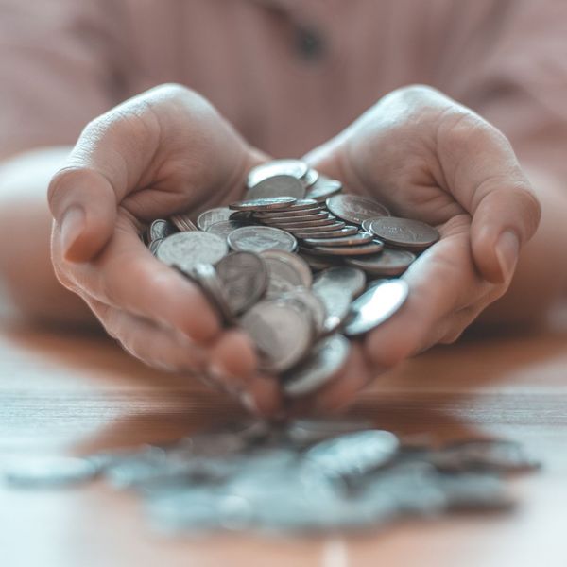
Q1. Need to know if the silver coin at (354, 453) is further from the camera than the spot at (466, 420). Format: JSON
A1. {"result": false}

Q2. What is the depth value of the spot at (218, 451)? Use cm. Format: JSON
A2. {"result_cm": 37}

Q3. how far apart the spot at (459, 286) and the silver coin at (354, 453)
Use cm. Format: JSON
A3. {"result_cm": 8}

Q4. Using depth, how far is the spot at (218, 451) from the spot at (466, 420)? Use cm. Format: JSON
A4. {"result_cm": 9}

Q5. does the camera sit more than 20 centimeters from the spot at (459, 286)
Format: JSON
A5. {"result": true}

